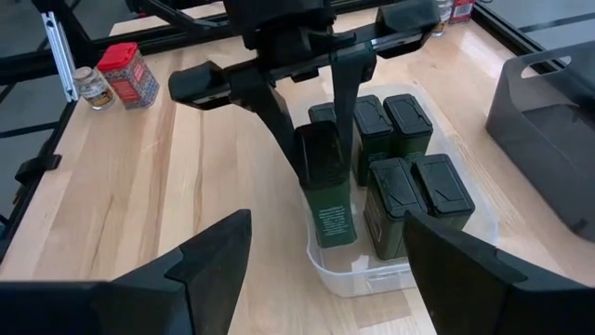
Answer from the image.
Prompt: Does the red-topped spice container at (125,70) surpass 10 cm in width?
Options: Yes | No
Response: No

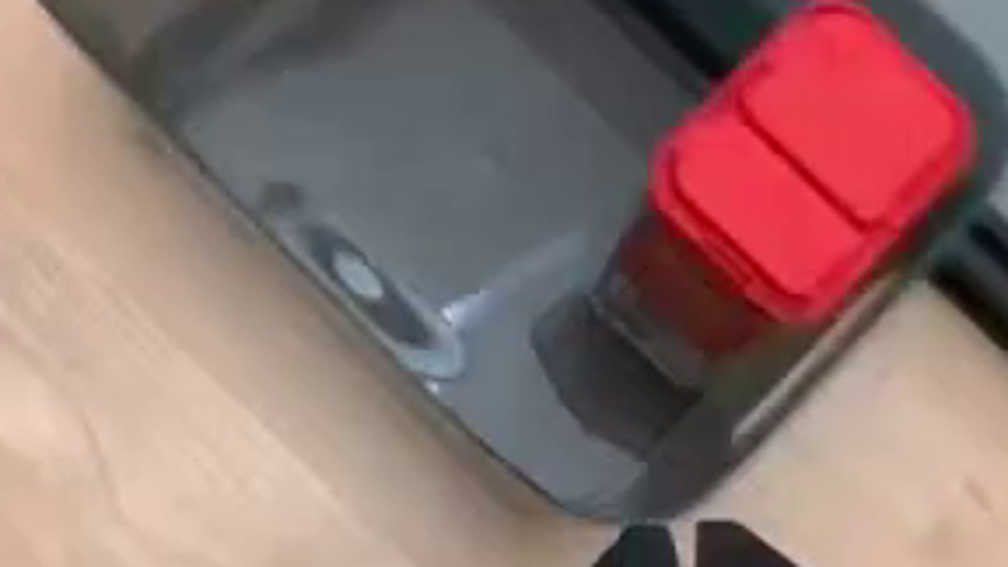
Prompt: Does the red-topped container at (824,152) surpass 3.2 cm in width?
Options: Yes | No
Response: Yes

